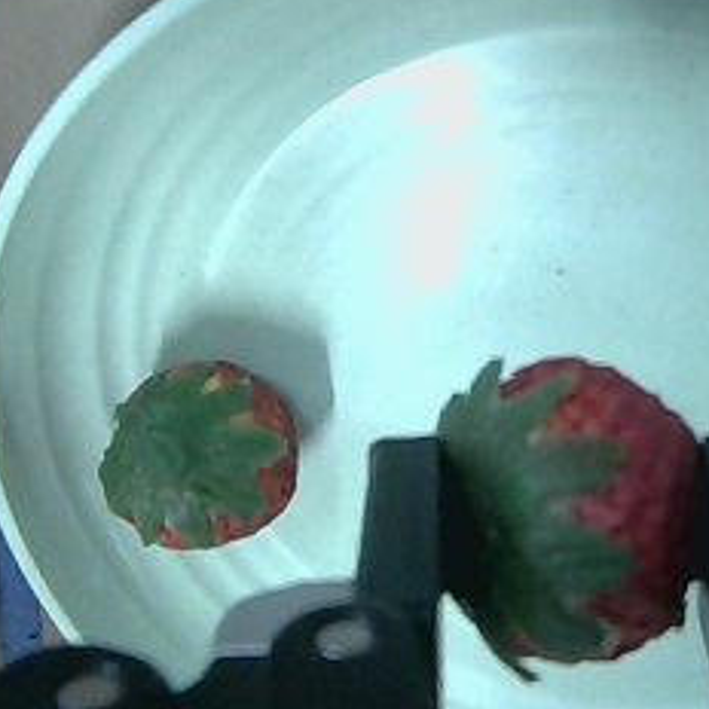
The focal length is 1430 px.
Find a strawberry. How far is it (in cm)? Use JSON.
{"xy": [566, 502], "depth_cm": 13.9}
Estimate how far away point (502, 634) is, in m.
0.146
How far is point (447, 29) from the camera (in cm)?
19.5
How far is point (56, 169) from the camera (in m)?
0.202
